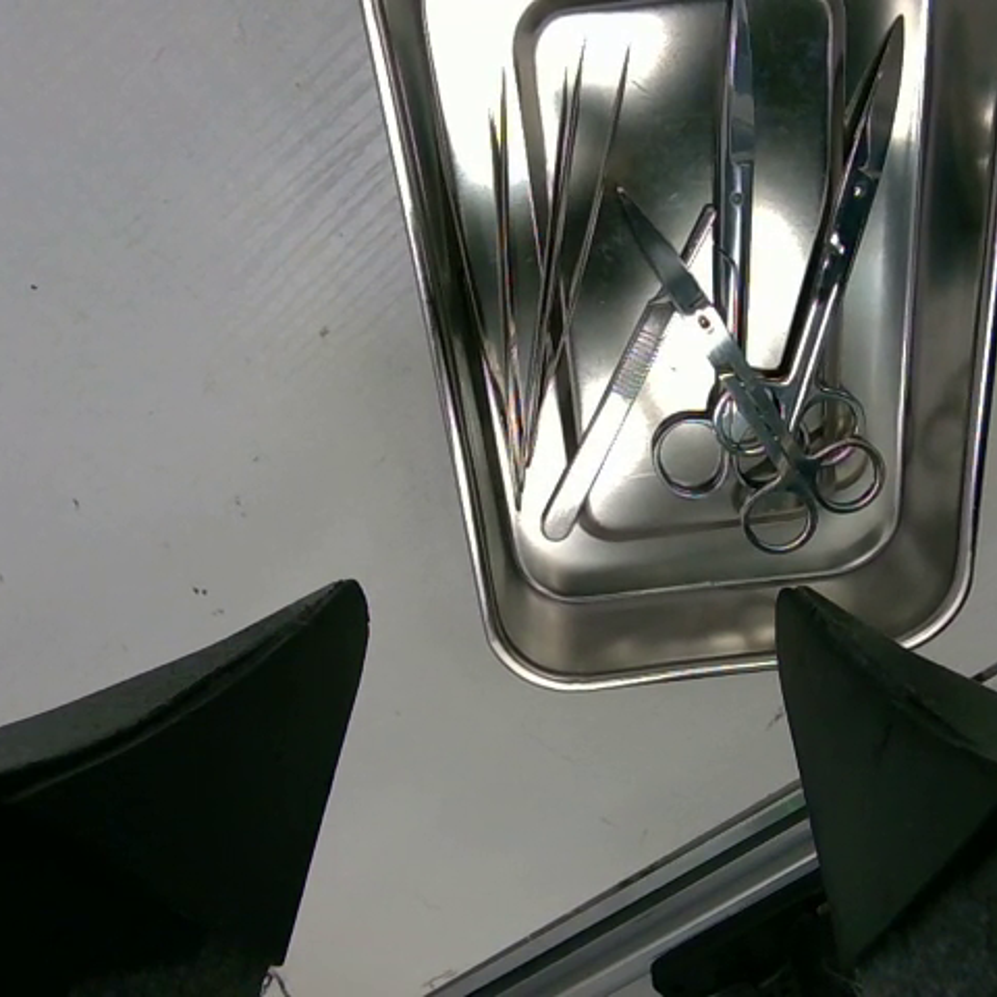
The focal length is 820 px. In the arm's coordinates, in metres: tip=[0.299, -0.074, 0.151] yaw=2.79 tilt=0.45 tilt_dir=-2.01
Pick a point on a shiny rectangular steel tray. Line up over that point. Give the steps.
Shiny rectangular steel tray: at (657, 590)
Going straight down, the gripper lands at: (573, 386)
Gap right in the image ≈ 0.030 m
Gap up in the image ≈ -0.079 m
Image right, in the arm's axes = (cos(yaw), sin(yaw)) = (cos(2.79), sin(2.79)) = (-0.939, 0.344)
Image up, in the arm's axes = (-sin(yaw), cos(yaw)) = (-0.344, -0.939)
Move = gap right × image right + gap up × image up = 0.030 × (-0.939, 0.344) + (-0.079) × (-0.344, -0.939) = (-0.001, 0.085) m
Goal = tip + move = (0.299, -0.074) + (-0.001, 0.085) = (0.298, 0.011) m
Distance to move = √((-0.001)² + 0.085²) = 0.085 m
Lined up before moving (within 0.02 m)? 0.085 ≥ 0.02, so no
